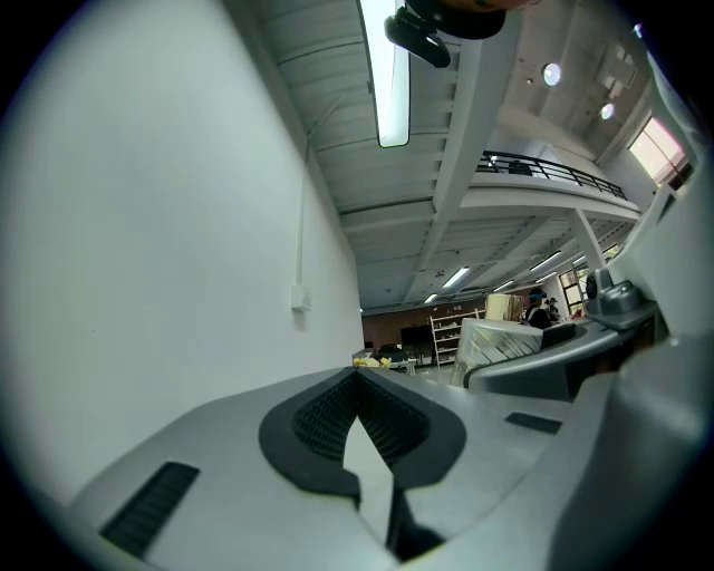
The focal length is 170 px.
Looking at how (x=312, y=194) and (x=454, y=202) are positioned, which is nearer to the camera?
(x=312, y=194)

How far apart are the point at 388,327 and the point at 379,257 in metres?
2.608

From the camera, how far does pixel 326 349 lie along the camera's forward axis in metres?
0.867

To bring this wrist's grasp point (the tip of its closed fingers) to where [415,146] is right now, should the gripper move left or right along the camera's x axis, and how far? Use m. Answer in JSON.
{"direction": "right", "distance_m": 0.499}

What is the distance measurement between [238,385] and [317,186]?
48.48 inches

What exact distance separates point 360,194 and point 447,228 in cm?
152.0

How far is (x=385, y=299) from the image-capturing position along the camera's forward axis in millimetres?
4655

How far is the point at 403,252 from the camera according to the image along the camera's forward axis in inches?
118.01

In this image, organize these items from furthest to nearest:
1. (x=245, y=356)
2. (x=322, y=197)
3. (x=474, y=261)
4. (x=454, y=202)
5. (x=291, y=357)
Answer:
(x=474, y=261)
(x=454, y=202)
(x=322, y=197)
(x=291, y=357)
(x=245, y=356)

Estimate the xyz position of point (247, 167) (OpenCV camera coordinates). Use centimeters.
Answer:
(-31.9, -34.5, 38.5)

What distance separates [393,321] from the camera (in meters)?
4.941

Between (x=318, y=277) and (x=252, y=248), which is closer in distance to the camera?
(x=252, y=248)

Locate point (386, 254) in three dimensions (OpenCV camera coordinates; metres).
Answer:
(0.564, -0.553, 3.028)

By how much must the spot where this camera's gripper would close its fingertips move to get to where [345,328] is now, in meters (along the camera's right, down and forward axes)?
(-0.097, 0.316, 1.287)

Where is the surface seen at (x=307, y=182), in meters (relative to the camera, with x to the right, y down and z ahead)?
(-0.291, -0.620, 0.904)

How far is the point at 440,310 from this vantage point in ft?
15.352

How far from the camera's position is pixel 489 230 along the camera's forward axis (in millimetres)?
2407

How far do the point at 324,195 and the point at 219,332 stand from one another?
130.9 cm

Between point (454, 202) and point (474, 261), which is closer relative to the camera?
point (454, 202)

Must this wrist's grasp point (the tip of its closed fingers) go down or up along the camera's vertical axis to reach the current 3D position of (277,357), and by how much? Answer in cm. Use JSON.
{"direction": "down", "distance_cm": 16.0}

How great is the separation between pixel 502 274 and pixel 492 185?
3782 mm

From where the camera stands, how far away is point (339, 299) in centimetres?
134.2

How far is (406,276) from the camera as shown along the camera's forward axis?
12.211ft

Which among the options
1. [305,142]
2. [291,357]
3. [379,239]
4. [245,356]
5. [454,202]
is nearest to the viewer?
[245,356]

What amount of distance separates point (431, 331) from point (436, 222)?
363.0 centimetres

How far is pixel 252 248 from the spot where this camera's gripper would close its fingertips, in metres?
0.444

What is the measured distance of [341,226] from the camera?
1.885 meters
